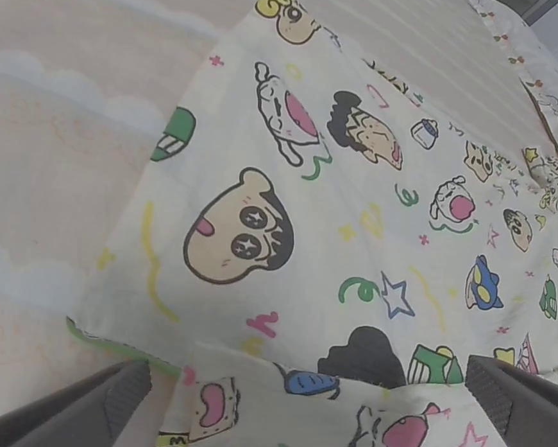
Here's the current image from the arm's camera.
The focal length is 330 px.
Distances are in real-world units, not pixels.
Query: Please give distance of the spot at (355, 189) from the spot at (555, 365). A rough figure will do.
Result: around 229 millimetres
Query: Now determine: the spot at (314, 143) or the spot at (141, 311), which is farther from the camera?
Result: the spot at (314, 143)
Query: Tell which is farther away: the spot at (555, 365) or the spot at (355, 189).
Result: the spot at (555, 365)
